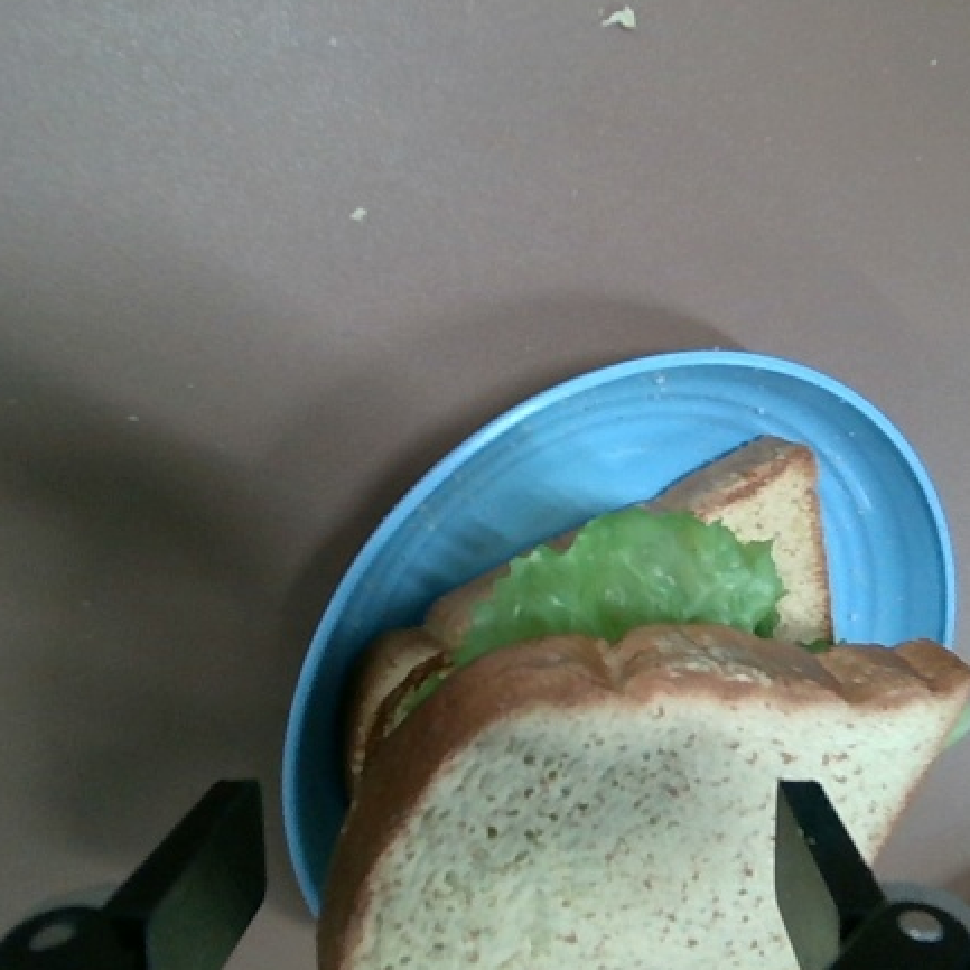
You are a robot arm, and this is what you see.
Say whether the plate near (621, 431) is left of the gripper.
No
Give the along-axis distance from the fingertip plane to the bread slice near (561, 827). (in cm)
0.8 cm forward.
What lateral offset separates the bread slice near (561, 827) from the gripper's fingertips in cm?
0.7 cm to the right, approximately.
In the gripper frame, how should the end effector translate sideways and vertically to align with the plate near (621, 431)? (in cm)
Move the gripper 2.2 cm to the right and 6.7 cm up.
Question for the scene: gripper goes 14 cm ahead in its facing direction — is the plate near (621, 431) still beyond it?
No
